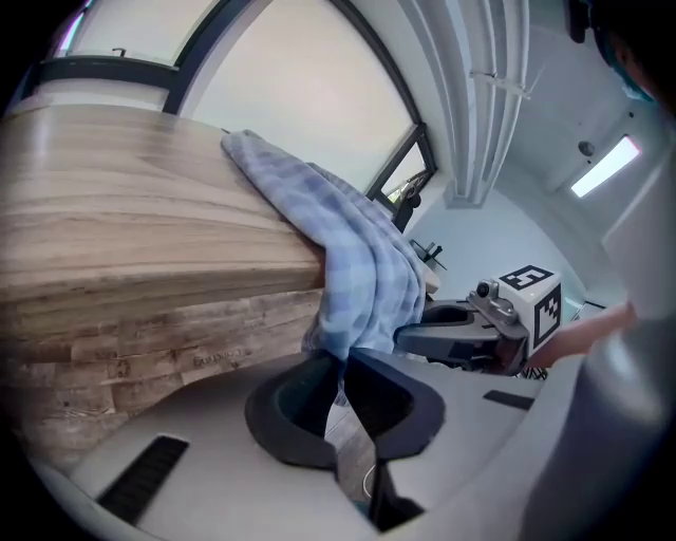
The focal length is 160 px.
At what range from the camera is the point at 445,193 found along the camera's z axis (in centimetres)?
210.2

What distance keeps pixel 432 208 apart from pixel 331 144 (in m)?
1.904

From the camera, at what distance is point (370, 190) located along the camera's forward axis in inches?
62.00

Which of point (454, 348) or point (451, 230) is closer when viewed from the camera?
point (454, 348)

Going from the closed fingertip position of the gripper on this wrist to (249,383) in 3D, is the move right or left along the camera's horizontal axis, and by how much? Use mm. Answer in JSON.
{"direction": "left", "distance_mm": 48}

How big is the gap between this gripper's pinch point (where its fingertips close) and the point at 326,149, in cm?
133.7

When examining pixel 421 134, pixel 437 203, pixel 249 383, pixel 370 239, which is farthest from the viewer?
pixel 437 203

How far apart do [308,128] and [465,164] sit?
6.874 feet

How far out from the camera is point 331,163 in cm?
114.6

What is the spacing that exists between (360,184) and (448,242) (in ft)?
6.851

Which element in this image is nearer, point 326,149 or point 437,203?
point 326,149

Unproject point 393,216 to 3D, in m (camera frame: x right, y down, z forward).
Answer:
(0.812, -0.819, 2.283)

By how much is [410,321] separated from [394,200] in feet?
7.916

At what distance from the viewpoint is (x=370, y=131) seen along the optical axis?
1087 mm

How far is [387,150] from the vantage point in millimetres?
1337

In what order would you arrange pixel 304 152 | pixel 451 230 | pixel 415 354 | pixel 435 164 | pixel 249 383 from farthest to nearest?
pixel 451 230 > pixel 435 164 > pixel 304 152 > pixel 415 354 > pixel 249 383

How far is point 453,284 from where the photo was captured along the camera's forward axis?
2.514m

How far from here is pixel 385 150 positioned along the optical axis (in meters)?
1.326

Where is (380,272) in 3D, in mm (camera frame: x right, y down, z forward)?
(29, 1, 111)

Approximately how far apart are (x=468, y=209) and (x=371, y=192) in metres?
2.198

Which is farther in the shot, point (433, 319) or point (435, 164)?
point (435, 164)

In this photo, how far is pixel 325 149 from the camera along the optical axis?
1.030 m

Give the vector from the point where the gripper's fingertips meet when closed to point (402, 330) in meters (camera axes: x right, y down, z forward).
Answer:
(0.054, 0.005, 0.034)

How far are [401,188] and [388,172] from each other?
791mm

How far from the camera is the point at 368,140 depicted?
1144mm

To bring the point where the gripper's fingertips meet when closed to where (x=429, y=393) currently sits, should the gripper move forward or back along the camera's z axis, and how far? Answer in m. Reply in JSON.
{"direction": "back", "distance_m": 0.061}

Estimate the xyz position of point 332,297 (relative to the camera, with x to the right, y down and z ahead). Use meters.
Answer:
(-0.004, 0.016, 0.093)
